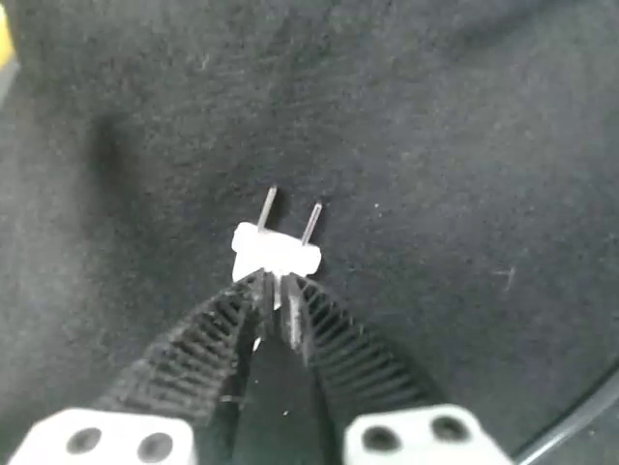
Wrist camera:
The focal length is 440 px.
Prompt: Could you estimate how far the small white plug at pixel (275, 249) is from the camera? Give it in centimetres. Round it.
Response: 12 cm

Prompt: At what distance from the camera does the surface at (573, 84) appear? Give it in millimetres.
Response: 99 mm

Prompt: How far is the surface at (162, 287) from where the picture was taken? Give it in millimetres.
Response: 127 mm

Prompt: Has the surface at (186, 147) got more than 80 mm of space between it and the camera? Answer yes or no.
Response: Yes

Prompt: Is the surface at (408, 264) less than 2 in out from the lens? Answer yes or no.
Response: No

